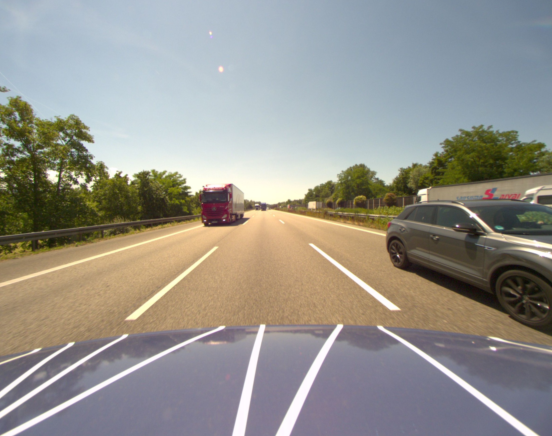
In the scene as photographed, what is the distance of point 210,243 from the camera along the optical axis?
1059cm

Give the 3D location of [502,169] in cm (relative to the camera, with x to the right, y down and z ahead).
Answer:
(2830, -610, 3041)

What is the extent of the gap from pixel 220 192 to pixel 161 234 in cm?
668

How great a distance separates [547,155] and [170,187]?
4940 centimetres

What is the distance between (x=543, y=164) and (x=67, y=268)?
44.0 metres

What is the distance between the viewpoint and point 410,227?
20.4 ft

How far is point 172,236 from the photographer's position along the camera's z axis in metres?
13.9

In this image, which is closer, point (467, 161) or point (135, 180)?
point (135, 180)

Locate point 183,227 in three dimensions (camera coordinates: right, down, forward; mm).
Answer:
(-8361, 880, 19948)

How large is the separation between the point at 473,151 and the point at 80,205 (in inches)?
1733

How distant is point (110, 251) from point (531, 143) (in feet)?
179

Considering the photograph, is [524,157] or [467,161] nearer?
[524,157]

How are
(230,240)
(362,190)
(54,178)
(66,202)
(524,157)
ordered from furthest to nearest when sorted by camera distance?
(362,190) > (524,157) > (54,178) > (66,202) > (230,240)

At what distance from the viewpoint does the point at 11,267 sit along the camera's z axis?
22.4ft

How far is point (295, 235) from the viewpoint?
12698 mm

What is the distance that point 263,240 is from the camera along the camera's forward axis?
11045 millimetres

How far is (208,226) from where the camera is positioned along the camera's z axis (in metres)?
20.3

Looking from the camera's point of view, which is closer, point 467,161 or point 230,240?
point 230,240

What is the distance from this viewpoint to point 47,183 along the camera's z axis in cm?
1475

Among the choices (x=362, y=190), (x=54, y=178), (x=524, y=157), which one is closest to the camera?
(x=54, y=178)

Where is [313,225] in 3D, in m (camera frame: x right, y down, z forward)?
(2.87, 0.60, 18.21)

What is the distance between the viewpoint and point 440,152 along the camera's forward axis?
43.6 m

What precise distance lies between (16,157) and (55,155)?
2.05 meters
